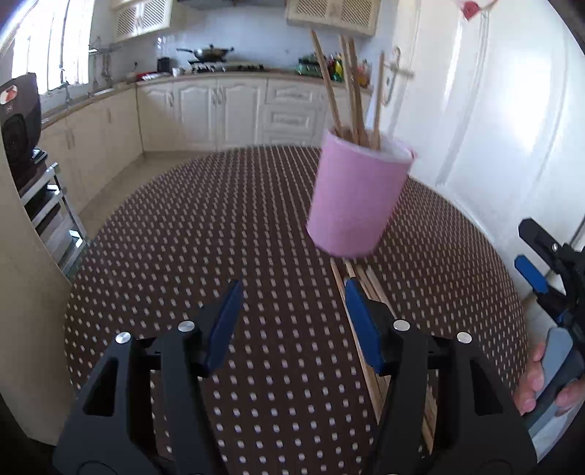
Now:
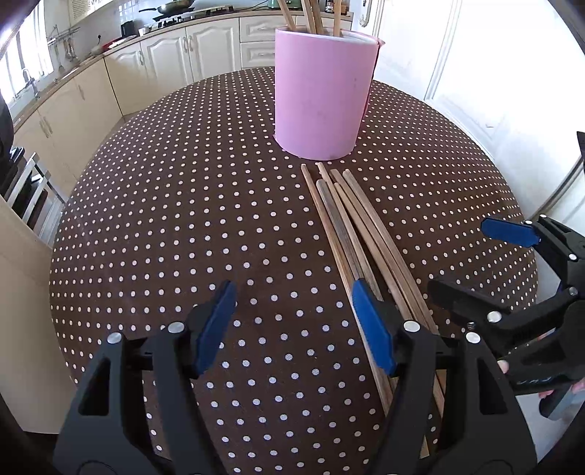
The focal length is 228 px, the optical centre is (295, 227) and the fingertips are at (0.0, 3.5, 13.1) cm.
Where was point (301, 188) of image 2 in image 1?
[330, 283]
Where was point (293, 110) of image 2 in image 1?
[332, 214]
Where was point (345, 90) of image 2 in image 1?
[380, 201]
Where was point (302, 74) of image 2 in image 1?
[344, 183]
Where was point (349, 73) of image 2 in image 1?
[386, 188]
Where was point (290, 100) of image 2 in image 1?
[331, 205]
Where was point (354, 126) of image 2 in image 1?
[380, 230]
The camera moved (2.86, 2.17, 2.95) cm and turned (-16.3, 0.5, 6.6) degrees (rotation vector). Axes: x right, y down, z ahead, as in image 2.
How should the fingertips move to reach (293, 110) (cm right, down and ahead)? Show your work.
Same point in image 1: (332, 214)
Lens distortion: small
Corrected for the turn = (332, 214) rotated by (16.3, -0.5, -6.6) degrees = (326, 142)
Disparity in x = 326 - 293 = 33 px
Pixels from centre = 326 - 295 = 31 px
Depth = (focal length * move right - pixels from centre * move ahead) / disparity = (228 * 2.86 - 31 * 2.95) / 33 = (652.08 - 91.45) / 33 = 560.63 / 33 = 17.0 cm
Right of the camera ≈ -0.2 cm
Down from the camera ≈ -9.5 cm
Offset = (right, down, depth) - fingertips = (-0.2, -9.5, 17.0) - (0.0, 3.5, 13.1) = (-0.2, -13.0, 3.9) cm
Is that point where the fingertips would close? no
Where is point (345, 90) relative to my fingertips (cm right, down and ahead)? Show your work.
Same point in image 1: (380, 201)
Lens distortion: too large to triangulate
Depth by eye ≈ 15.6 cm
Right of the camera ≈ 4.0 cm
Down from the camera ≈ -11.0 cm
Offset = (right, down, depth) - fingertips = (4.0, -11.0, 15.6) - (0.0, 3.5, 13.1) = (4.0, -14.5, 2.5) cm
Is that point where the fingertips would close? no
